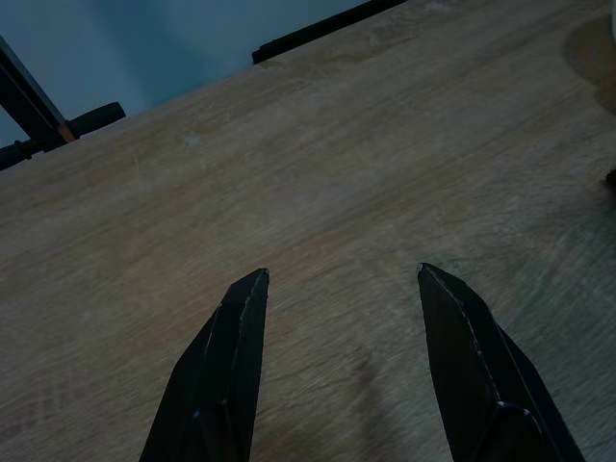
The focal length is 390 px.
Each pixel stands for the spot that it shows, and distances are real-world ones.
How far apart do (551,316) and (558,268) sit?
0.095 ft

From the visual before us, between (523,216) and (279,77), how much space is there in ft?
0.82

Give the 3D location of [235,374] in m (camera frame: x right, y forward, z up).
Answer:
(-0.013, 0.072, -0.027)

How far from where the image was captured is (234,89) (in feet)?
1.22

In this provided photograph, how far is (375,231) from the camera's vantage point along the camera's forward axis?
9.22 inches

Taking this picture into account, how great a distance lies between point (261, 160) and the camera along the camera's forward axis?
0.972 feet

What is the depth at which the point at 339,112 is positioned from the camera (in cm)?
32.0

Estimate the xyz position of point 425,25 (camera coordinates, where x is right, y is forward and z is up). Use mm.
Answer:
(117, 393, 201)

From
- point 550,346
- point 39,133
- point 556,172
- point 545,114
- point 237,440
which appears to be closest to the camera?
point 237,440

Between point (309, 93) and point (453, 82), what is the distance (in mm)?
120

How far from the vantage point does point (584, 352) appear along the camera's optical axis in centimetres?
17.2

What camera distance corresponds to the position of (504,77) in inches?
12.37

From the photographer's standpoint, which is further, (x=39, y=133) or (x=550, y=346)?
(x=39, y=133)

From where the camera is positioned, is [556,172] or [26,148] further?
[26,148]

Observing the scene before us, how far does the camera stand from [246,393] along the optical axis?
0.08 meters

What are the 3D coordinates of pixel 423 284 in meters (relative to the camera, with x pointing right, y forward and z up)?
(0.031, 0.105, -0.015)

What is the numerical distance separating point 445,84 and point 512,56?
6.8 centimetres

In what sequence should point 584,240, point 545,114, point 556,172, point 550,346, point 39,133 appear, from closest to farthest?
point 550,346 → point 584,240 → point 556,172 → point 545,114 → point 39,133

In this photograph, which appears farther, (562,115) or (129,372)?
(562,115)

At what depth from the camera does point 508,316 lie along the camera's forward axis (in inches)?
7.39

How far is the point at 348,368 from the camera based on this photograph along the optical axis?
0.18 metres

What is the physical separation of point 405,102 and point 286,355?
22.1cm

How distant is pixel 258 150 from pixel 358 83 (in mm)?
113
